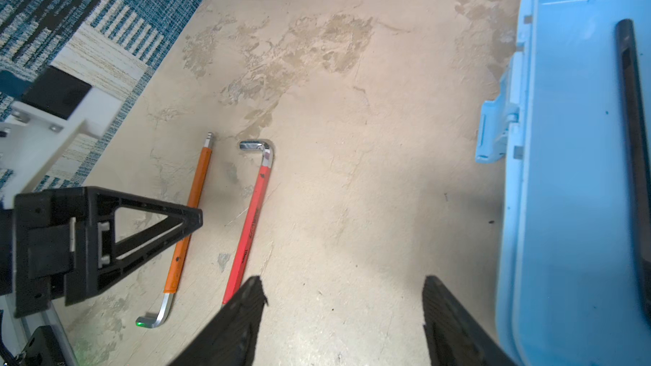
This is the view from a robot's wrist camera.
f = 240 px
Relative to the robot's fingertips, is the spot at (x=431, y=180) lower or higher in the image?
Higher
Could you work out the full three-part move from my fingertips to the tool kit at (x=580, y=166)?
Right: 0.163 meters; up: 0.007 meters; forward: 0.081 meters
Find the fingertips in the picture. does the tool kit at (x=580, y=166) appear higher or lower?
Higher
